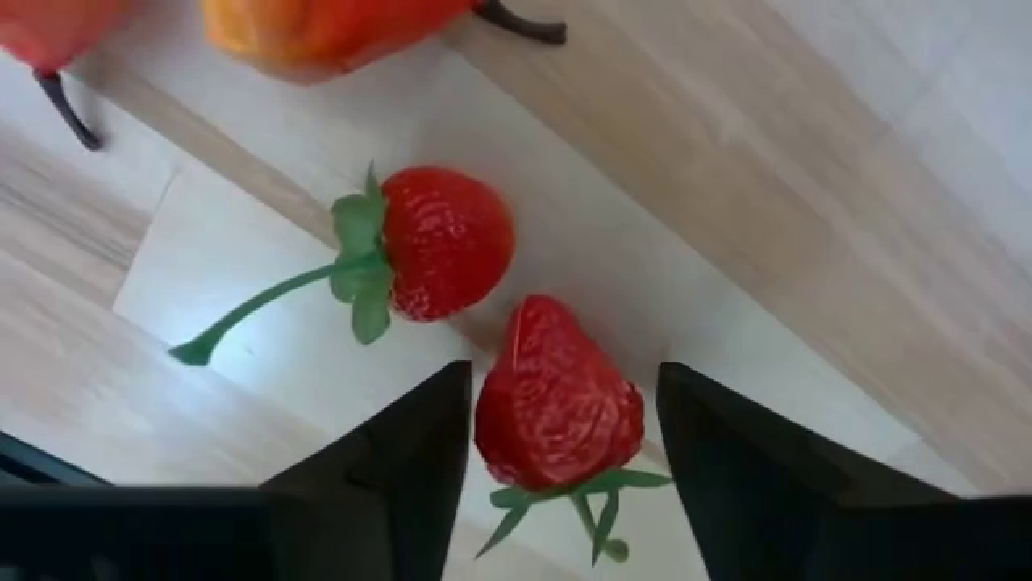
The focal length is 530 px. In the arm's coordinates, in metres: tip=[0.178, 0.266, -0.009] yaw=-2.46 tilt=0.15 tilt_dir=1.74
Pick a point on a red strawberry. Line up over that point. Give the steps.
Red strawberry: pixel (555, 396)
Where the gripper would land: (567, 382)
Gap right in the image ≈ -0.003 m
Gap up in the image ≈ 0.011 m (as if seen from straight overhead; perspective puts the point's pixel below the landing spot)
Image right, in the arm's axes = (cos(yaw), sin(yaw)) = (cos(-2.46), sin(-2.46)) = (-0.777, -0.630)
Image up, in the arm's axes = (-sin(yaw), cos(yaw)) = (0.630, -0.777)
Move = gap right * image right + gap up * image up = -0.003 * (-0.777, -0.630) + 0.011 * (0.630, -0.777) = (0.009, -0.007) m
Goal = tip + move = (0.178, 0.266) + (0.009, -0.007) = (0.187, 0.259) m
Length of the move = sqrt(0.009^2 + (-0.007)^2) = 0.011 m
Lined up before the move (within 0.02 m)? 0.011 < 0.02, so yes
